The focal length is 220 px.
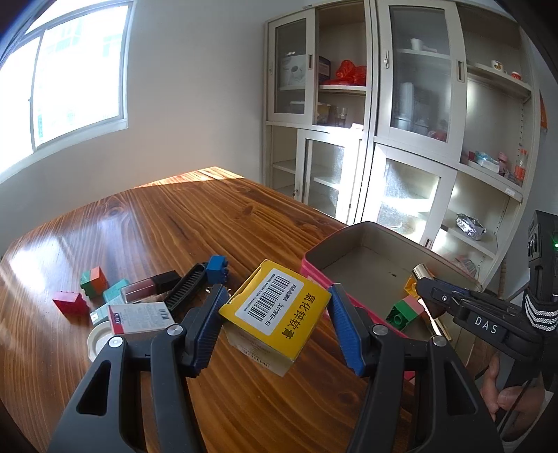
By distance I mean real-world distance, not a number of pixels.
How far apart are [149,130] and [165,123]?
10.7 centimetres

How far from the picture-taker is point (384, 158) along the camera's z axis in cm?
90.5

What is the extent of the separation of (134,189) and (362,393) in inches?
32.70

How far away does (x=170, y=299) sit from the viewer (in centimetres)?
24.5

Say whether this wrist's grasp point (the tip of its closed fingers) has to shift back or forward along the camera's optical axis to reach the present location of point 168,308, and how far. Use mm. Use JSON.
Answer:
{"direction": "forward", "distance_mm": 99}

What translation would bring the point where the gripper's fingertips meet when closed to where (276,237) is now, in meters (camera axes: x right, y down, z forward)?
(0.001, -0.025, 0.272)

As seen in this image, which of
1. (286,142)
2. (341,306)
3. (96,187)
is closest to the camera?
(341,306)

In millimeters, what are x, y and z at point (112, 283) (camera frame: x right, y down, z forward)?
(-267, 84, 268)

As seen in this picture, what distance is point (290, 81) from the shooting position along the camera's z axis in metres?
1.238

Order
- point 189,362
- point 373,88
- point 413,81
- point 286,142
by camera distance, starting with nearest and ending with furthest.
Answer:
1. point 189,362
2. point 413,81
3. point 373,88
4. point 286,142

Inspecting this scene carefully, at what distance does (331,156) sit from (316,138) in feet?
0.475

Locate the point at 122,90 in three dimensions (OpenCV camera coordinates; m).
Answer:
(-0.894, -0.833, 0.791)

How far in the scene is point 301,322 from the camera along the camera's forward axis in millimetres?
96

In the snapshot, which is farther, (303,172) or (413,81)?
(303,172)

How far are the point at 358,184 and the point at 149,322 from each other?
3.672 feet

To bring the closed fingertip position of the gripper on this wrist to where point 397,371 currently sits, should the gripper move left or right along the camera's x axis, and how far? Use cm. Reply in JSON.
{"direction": "right", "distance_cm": 4.0}

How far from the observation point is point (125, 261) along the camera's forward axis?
31.8cm

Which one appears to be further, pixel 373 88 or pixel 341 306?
pixel 373 88

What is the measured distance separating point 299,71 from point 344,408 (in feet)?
5.391

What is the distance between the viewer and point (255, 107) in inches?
53.61

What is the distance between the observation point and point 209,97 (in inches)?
44.33

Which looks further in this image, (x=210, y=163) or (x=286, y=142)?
(x=286, y=142)

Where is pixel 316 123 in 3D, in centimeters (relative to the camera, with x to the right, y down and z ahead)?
(25.0, -66.4, 116.9)

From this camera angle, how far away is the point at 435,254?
0.883 ft

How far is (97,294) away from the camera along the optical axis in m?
0.239

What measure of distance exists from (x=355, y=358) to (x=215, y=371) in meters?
0.176

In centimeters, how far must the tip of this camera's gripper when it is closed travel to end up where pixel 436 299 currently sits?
15.4
